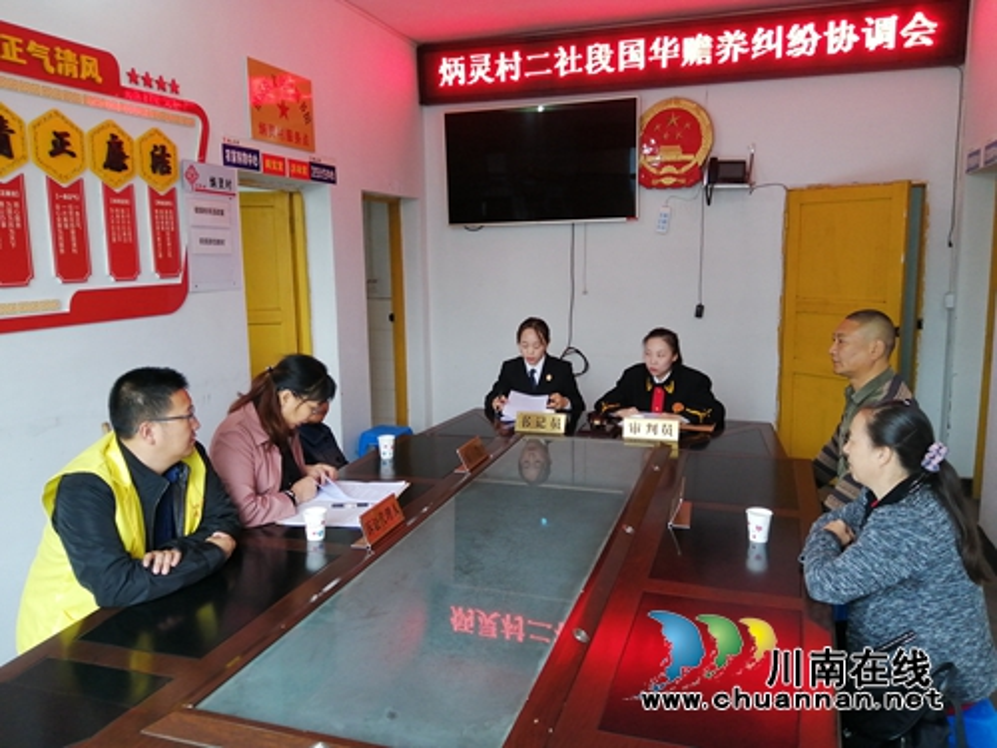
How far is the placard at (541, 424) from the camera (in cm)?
345.7
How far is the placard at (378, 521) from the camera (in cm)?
223.7
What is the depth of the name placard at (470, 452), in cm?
294.5
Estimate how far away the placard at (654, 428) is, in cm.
326.8
